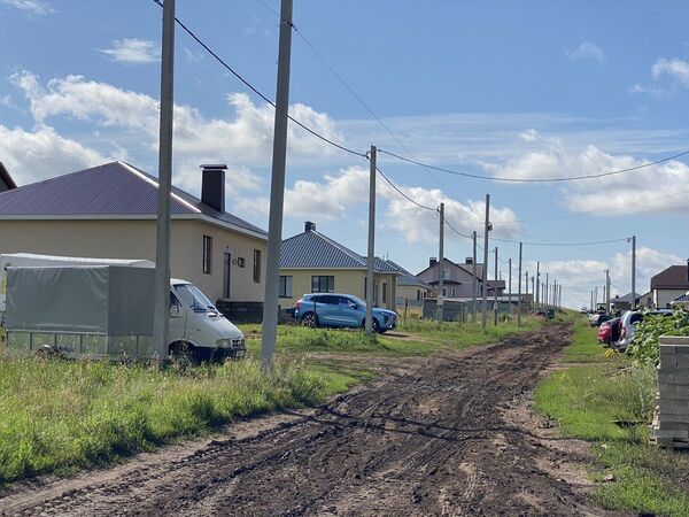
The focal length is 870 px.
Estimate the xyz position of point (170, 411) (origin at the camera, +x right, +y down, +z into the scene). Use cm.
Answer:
(-222, 196, 1106)

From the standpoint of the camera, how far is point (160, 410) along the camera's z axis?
11.0 m

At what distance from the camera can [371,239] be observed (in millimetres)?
30200

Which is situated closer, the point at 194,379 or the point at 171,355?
the point at 194,379

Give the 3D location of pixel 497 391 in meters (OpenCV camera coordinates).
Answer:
(3.11, 2.69, 17.55)

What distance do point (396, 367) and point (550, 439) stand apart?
1058cm

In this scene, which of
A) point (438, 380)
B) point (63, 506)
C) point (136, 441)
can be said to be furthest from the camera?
point (438, 380)

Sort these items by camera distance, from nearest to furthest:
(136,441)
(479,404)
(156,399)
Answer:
(136,441)
(156,399)
(479,404)

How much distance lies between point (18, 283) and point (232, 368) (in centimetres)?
608

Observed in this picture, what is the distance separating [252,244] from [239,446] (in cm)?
2727

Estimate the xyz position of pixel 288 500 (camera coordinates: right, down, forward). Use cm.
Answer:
(-49, 214, 768)

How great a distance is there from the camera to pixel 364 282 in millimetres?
52308

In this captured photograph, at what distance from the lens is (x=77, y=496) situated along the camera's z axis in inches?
296

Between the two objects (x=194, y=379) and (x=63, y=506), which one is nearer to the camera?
(x=63, y=506)

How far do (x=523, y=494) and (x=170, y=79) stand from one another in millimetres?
9544

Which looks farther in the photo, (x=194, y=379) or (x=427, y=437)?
(x=194, y=379)

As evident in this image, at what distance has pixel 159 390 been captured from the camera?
12.0 metres

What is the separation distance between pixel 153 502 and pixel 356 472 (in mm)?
2375

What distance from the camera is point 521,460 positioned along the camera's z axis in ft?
32.6

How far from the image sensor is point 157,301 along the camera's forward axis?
14567 mm

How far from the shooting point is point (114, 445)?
30.8ft

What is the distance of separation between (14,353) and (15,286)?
2.69 metres

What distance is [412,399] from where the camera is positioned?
50.8 ft
